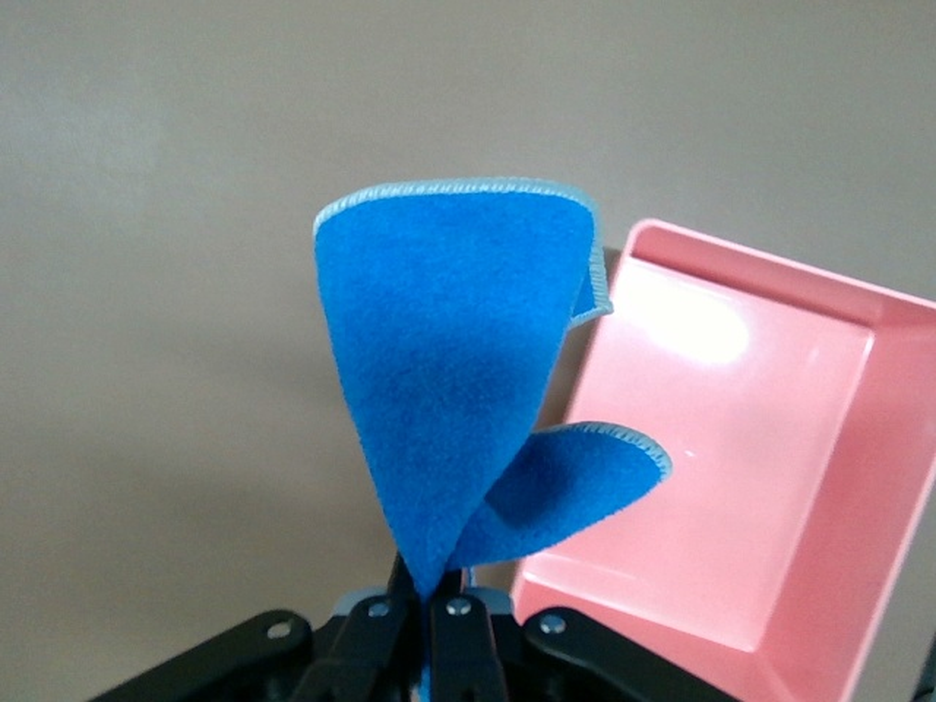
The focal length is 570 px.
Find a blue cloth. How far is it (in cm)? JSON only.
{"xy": [457, 284], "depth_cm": 13.5}
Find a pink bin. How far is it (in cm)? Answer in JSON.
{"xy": [781, 376], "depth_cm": 47.7}
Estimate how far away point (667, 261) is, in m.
0.469
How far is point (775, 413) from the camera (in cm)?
47.9
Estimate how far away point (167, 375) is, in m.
0.519
